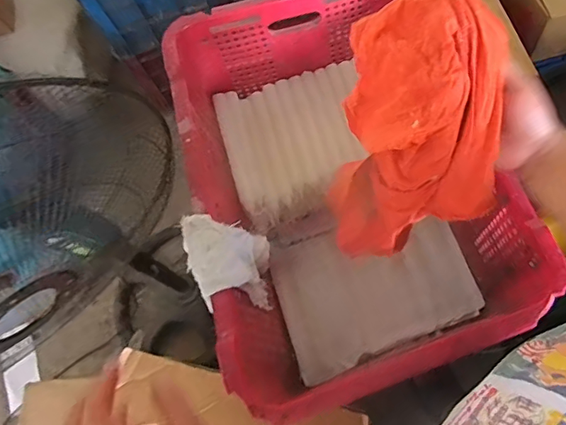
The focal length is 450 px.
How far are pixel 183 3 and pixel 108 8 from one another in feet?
0.611

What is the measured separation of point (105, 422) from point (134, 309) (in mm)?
1095

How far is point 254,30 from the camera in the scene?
669mm

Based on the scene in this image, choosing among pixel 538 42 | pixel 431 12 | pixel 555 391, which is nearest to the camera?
pixel 555 391

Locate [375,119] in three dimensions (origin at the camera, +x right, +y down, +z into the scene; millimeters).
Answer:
(76, -76, 358)

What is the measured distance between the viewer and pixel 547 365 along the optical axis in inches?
10.39

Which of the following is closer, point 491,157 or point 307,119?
point 491,157

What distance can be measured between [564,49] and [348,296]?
1.148 metres

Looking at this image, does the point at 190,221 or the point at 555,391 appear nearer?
the point at 555,391

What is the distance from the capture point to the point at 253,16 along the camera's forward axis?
655 millimetres

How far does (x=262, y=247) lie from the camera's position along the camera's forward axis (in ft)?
1.920

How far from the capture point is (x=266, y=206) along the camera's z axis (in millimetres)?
706

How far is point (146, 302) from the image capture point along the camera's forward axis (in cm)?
140.4

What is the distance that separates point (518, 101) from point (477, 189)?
8.0 centimetres

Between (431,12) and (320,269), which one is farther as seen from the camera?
(320,269)

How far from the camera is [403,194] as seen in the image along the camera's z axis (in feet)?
1.186

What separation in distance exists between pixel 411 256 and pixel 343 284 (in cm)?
12.2

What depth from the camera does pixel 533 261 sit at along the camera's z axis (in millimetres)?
476

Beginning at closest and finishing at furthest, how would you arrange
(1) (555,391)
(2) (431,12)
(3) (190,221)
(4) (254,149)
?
(1) (555,391), (2) (431,12), (3) (190,221), (4) (254,149)

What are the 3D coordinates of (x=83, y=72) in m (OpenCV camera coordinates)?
(-0.635, -0.470, 1.595)

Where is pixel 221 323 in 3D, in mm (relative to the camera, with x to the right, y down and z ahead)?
(-57, 110, 511)

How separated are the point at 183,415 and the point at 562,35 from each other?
143.5 cm

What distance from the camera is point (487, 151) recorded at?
13.13 inches
